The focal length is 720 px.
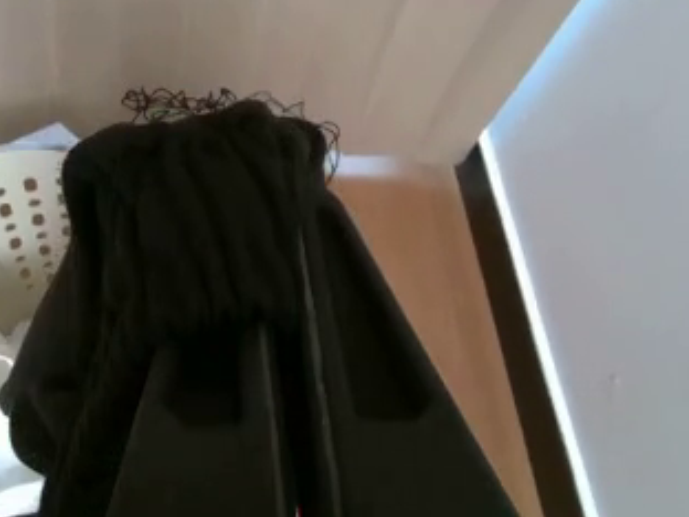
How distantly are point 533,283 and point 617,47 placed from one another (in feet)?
1.133

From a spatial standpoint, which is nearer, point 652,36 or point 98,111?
point 652,36

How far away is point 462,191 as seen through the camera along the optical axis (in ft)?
4.243

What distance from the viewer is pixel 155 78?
1017 mm

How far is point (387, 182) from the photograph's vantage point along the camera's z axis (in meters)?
1.283

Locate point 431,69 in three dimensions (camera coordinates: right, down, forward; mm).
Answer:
(124, -277, 1085)

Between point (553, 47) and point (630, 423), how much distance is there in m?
0.510

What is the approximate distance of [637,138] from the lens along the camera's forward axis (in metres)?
0.911

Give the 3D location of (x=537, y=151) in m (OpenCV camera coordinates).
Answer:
(0.273, -0.156, 1.102)

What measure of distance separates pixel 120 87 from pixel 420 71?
44.1cm

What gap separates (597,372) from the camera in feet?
3.208

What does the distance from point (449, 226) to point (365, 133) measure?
0.215m

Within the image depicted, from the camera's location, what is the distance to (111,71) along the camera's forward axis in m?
0.988

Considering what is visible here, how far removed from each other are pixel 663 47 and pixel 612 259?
253 millimetres

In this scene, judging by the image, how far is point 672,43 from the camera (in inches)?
33.98

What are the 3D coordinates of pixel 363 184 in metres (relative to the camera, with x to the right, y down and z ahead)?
(0.029, -0.129, 1.268)

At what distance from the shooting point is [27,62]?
0.953 m

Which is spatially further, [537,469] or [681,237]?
[537,469]

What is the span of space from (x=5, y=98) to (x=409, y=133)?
637 mm

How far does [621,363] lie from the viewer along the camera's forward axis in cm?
93.3
